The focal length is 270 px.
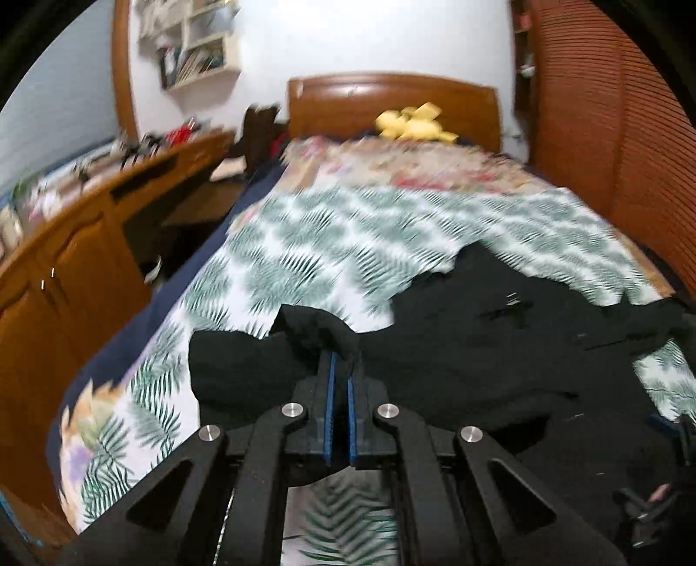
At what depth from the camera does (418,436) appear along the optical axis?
0.07 m

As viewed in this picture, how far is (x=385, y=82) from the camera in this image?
1274 mm

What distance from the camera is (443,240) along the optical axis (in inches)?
21.45

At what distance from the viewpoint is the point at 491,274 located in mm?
422

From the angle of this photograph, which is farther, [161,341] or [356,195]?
[356,195]

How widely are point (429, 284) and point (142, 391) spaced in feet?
1.51

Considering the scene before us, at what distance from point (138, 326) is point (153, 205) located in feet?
2.80

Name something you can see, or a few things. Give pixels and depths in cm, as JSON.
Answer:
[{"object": "leaf-print cover", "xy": [305, 244], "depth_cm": 55.0}]

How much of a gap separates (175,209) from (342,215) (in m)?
0.94

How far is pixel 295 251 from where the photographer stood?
1.747ft

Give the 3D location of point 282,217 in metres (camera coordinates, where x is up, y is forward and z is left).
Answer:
(0.194, 0.672, 0.155)

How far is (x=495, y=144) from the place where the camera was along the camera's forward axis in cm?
139.1

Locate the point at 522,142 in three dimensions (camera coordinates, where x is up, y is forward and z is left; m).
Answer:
(1.091, 1.406, -1.314)

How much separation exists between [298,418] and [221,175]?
1455 millimetres

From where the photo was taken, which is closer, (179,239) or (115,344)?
(115,344)

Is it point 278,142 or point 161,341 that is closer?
point 161,341

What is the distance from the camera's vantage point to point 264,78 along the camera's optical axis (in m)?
1.30

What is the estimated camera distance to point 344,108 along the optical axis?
4.481 feet
